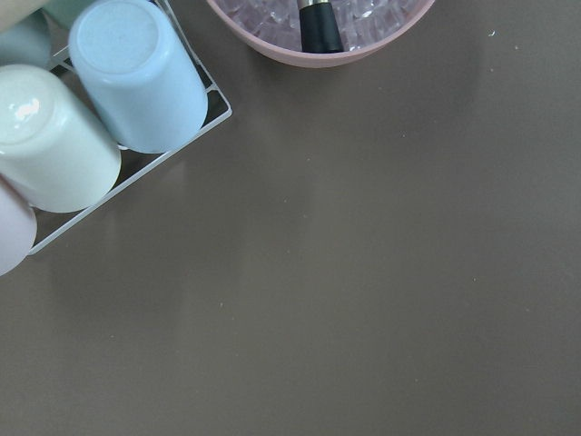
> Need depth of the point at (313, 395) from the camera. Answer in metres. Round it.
Depth: 0.38 m.
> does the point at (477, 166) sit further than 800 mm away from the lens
No.
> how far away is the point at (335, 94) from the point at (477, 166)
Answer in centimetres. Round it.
Estimated: 15 cm.
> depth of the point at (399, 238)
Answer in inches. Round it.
Estimated at 15 in.
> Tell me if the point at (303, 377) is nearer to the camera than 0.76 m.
Yes.
